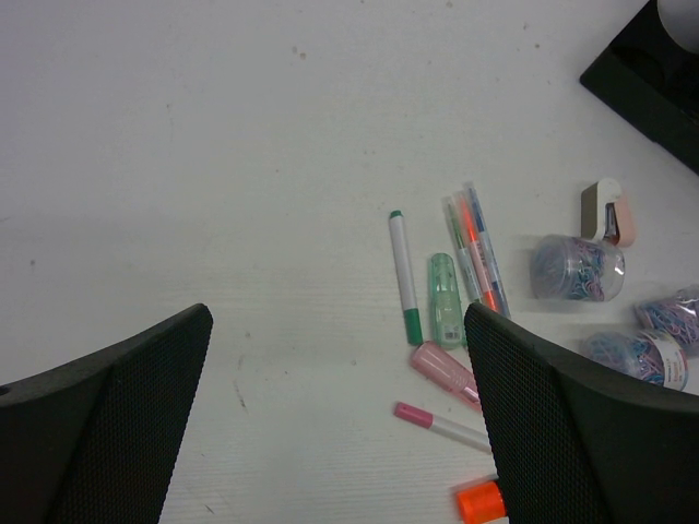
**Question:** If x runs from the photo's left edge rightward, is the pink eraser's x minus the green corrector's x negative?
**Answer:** no

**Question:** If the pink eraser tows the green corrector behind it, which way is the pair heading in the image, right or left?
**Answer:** right

